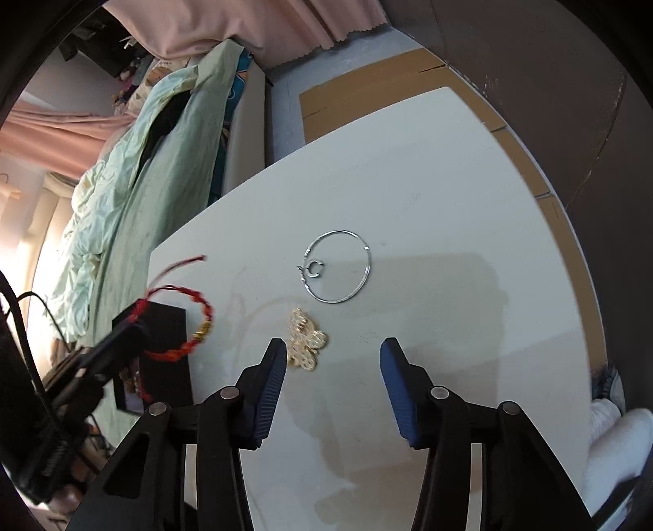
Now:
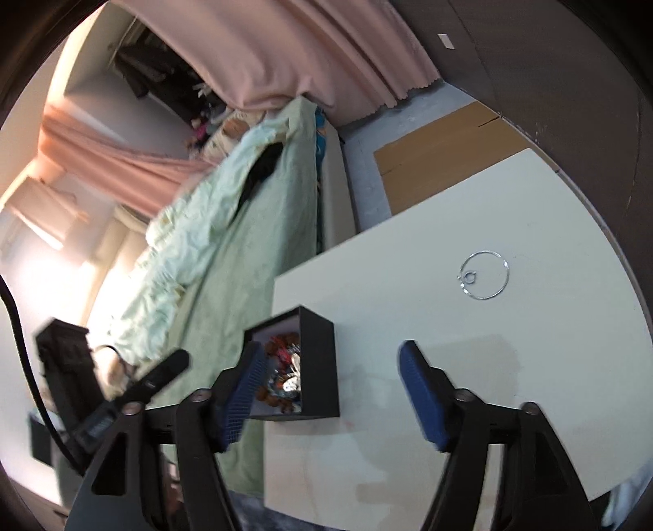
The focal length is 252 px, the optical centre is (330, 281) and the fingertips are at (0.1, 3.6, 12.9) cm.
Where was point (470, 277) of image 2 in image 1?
[314, 269]
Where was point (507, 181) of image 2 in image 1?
[400, 127]
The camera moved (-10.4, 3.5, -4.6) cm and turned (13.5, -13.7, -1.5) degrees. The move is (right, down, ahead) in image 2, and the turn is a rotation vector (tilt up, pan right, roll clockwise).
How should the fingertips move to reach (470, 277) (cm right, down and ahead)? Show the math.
Match in image 1: (314, 269)
Lens distortion: too large to triangulate
Depth: about 21.7 cm
Right of the camera: about 13.5 cm
Down from the camera: about -0.3 cm
Offset = (right, down, depth) - fingertips = (13.5, -0.3, 21.7) - (0.1, 3.6, 12.9) = (13.4, -3.9, 8.8) cm
Between the fingers? no
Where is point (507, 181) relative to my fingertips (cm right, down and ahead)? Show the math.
Match in image 1: (400, 127)
Lens distortion: too large to triangulate
Depth: about 22.0 cm
Right of the camera: about 20.3 cm
Down from the camera: about -11.4 cm
Offset = (right, down, depth) - fingertips = (20.3, -11.4, 22.0) - (0.1, 3.6, 12.9) = (20.2, -15.0, 9.1) cm
Between the fingers? no
